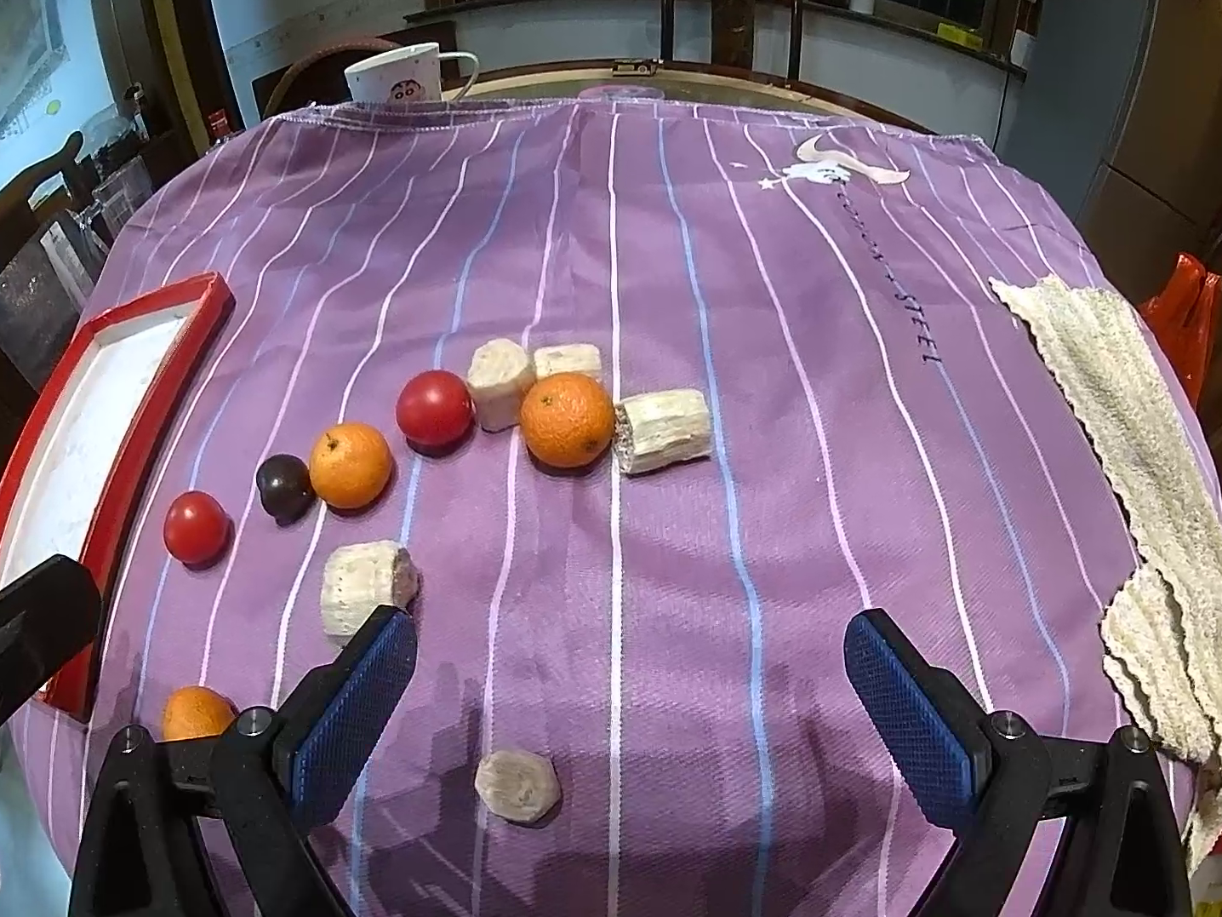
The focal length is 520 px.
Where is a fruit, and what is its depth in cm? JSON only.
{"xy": [568, 412], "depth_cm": 18.6}
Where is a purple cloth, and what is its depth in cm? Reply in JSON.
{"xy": [648, 635], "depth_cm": 16.2}
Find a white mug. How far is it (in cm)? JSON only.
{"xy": [408, 73], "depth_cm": 37.0}
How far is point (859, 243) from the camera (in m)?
0.290
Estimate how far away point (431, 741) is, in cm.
14.3
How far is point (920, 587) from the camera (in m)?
0.171
